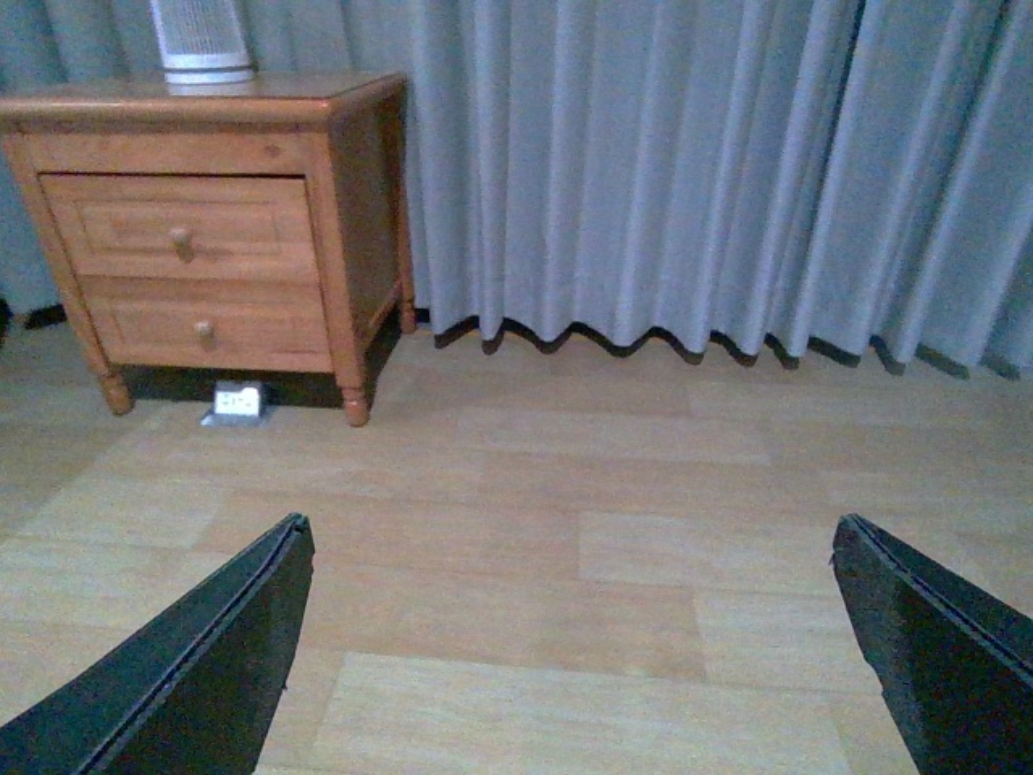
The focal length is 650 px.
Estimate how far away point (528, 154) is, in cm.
106.3
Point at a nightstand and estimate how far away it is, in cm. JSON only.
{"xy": [223, 226], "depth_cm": 85.6}
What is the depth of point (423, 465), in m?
1.001
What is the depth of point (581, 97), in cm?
100.8
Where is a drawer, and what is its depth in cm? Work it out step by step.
Position in the image: (173, 226)
Opposite edges: (59, 224), (311, 231)
Span in the image = sqrt((311 - 59)^2 + (231 - 224)^2) = 252 px
Real span ≈ 35.4 cm
Depth = focal length * real span / span in the image = 650 * 35.4 / 252 = 91.3 cm
